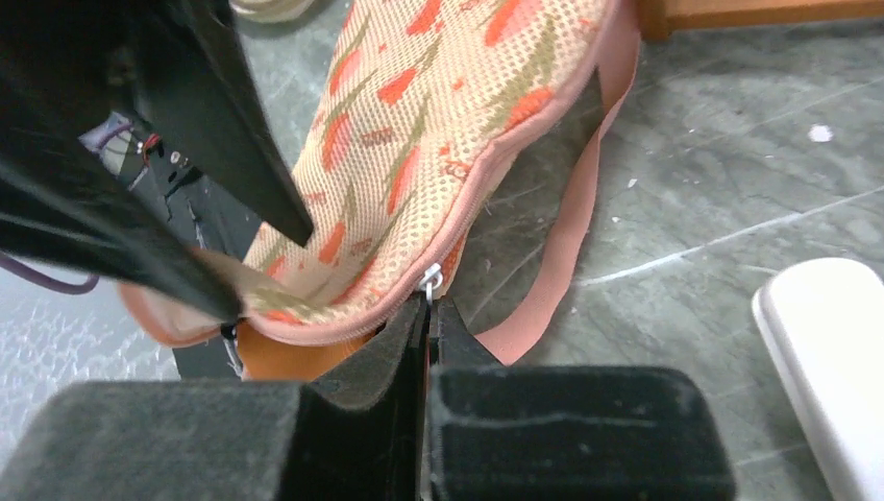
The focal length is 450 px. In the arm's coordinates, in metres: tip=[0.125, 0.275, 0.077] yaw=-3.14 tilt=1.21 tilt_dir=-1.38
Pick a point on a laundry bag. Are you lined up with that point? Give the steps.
Laundry bag: pixel (416, 115)
Where the gripper would land if lowered vertically: (502, 327)
Gap right in the image ~ -0.012 m
Gap up in the image ~ 0.078 m
Image right, in the arm's axes = (cos(yaw), sin(yaw)) = (cos(-3.14), sin(-3.14)) = (-1.000, -0.002)
Image up, in the arm's axes = (-sin(yaw), cos(yaw)) = (0.002, -1.000)
Move = gap right * image right + gap up * image up = -0.012 * (-1.000, -0.002) + 0.078 * (0.002, -1.000) = (0.012, -0.078) m
Target = tip + move = (0.125, 0.275) + (0.012, -0.078) = (0.137, 0.197) m
Length of the move = sqrt(0.012**2 + (-0.078)**2) = 0.079 m
Lined up (within 0.02 m)? 0.079 >= 0.02, so no
